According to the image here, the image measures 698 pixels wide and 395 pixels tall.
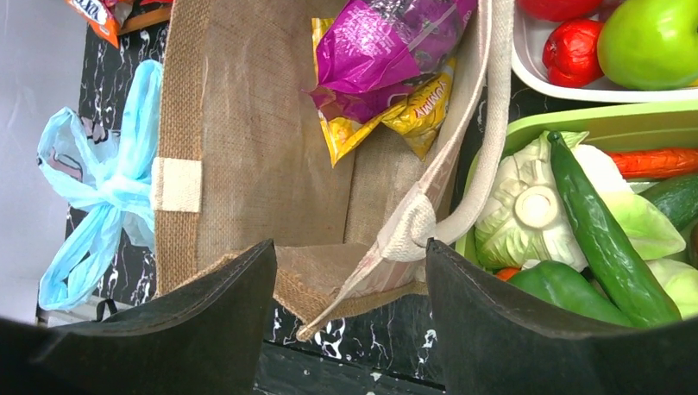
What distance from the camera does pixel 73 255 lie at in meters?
0.316

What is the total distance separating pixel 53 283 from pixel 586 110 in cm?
46.4

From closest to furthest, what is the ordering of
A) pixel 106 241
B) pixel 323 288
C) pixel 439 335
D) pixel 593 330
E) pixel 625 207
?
pixel 593 330
pixel 439 335
pixel 323 288
pixel 625 207
pixel 106 241

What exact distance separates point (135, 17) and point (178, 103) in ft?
1.682

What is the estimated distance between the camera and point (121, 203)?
296 millimetres

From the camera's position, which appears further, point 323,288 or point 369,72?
point 369,72

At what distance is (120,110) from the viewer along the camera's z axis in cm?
67.8

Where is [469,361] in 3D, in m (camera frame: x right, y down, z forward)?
(0.030, 0.041, 0.093)

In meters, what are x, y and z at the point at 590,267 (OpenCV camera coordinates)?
(0.164, 0.048, 0.249)

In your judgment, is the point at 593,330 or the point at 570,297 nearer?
the point at 593,330

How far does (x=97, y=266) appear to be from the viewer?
1.040 feet

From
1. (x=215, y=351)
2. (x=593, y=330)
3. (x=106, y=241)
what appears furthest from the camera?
(x=106, y=241)

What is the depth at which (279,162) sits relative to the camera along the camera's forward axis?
334 mm

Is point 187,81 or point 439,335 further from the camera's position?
point 187,81

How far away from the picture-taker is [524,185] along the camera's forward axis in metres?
0.299

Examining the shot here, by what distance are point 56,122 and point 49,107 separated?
516mm

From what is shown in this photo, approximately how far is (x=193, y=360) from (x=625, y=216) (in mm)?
287

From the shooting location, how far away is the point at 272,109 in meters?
0.322

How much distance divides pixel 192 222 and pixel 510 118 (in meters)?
0.325

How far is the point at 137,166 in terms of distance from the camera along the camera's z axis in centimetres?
29.5

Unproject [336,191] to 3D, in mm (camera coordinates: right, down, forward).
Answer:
(-15, -6, 428)

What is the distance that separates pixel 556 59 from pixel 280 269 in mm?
309

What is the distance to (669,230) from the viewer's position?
26.4 cm
